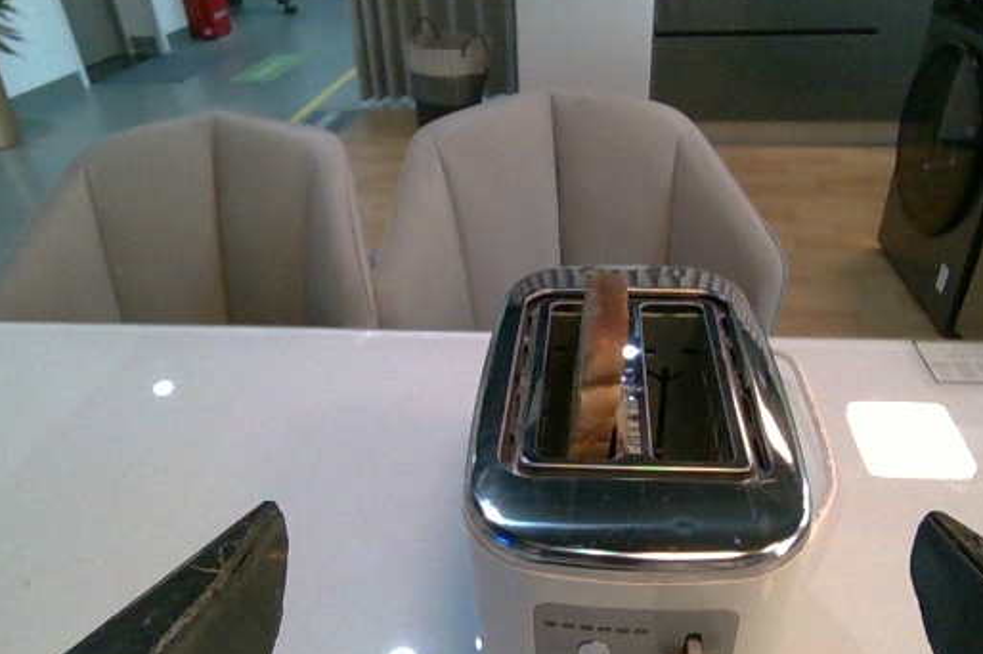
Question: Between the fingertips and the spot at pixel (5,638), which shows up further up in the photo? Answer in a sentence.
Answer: The fingertips are further up in the photo.

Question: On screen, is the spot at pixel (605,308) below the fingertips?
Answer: No.

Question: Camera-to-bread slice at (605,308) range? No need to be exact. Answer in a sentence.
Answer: Looking through the camera, the bread slice at (605,308) is about 380mm away.

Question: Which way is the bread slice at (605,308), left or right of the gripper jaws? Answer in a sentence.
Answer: In the photo, the bread slice at (605,308) is found to the right of the gripper.

